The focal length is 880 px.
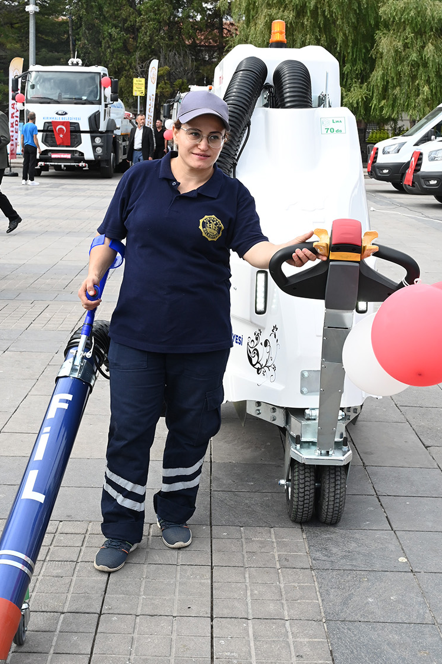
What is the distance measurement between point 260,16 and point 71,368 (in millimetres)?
28135

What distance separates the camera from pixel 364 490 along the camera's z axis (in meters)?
4.39

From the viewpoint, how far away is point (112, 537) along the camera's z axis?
11.7 feet

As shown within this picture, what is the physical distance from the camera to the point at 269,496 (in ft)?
14.0

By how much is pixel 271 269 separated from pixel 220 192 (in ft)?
1.35

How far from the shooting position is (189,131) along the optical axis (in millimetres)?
3258

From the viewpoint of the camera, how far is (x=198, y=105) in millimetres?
3211

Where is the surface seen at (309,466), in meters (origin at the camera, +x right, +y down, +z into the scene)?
(0.37, 0.57, 3.81)

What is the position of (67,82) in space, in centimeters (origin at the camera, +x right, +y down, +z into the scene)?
(-444, -719, 2513)

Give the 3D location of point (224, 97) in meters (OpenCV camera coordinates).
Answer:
(0.02, -1.25, 4.65)

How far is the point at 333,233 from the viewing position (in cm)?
326

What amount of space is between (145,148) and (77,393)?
21291 mm

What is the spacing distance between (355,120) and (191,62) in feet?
184

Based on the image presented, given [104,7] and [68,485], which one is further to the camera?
[104,7]

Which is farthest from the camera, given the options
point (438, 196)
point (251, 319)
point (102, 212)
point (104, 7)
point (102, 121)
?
point (104, 7)

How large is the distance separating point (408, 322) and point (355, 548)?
139cm

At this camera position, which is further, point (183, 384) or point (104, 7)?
point (104, 7)

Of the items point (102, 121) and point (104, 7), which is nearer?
point (102, 121)

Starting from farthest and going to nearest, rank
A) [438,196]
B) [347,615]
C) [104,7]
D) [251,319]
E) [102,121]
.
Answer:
1. [104,7]
2. [102,121]
3. [438,196]
4. [251,319]
5. [347,615]

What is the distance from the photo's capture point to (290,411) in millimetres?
4022

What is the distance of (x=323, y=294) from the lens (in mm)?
3447

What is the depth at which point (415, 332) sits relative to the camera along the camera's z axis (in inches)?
108

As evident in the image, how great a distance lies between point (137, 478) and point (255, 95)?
88.9 inches
